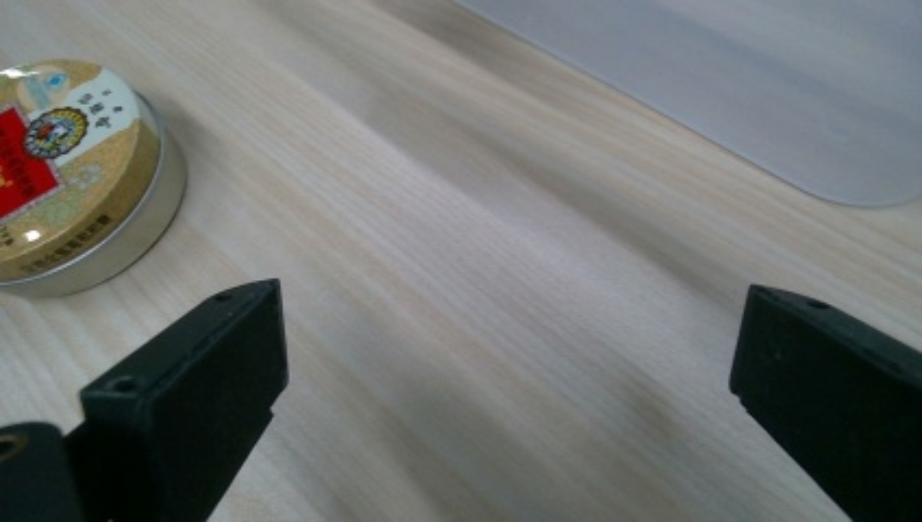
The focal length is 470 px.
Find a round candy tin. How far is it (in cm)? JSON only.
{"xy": [90, 157], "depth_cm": 12.7}
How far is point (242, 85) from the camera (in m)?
0.167
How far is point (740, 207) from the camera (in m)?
0.137
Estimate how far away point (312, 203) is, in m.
0.145
